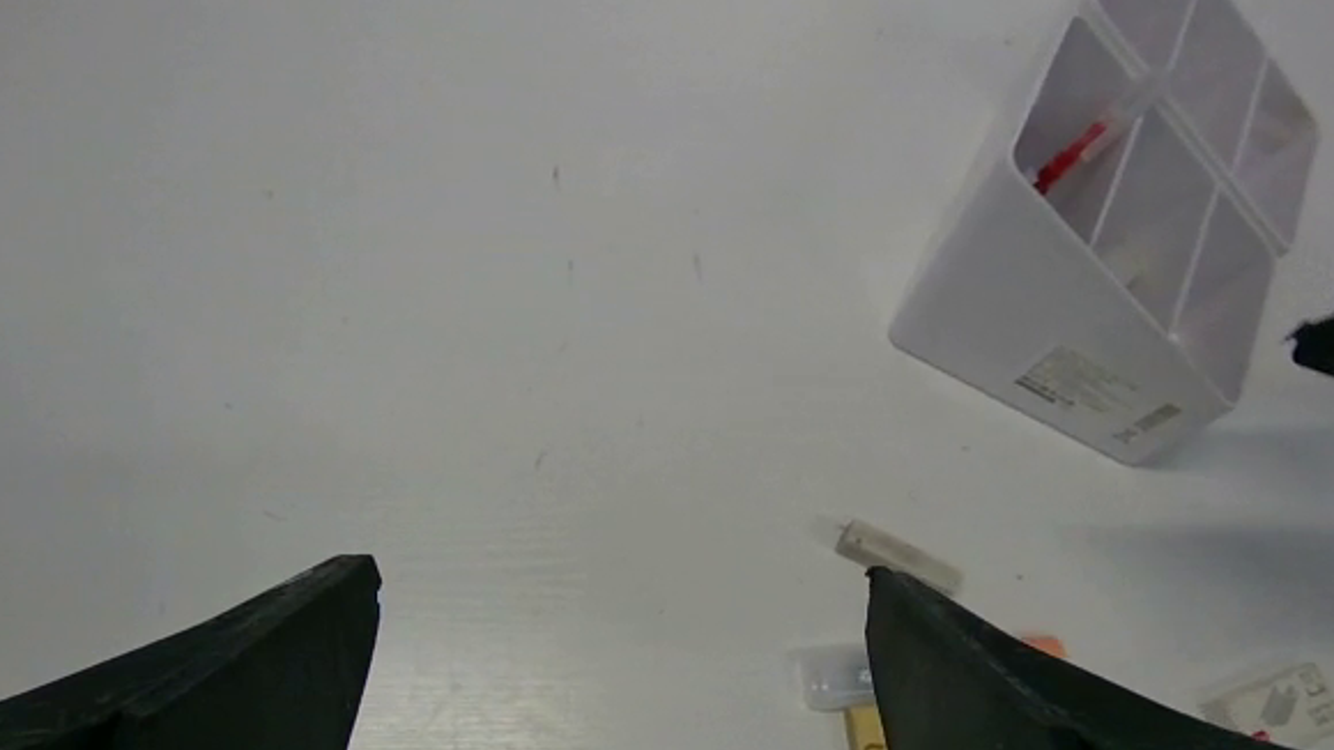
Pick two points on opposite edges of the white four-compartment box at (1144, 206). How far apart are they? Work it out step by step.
True size ≈ 21.3 cm
Opposite edges: (1036, 418), (1241, 17)
Apparent size = √((1241 - 1036)² + (418 - 17)²) = 450 px
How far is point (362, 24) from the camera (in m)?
0.49
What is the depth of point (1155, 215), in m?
0.42
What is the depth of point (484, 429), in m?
0.41
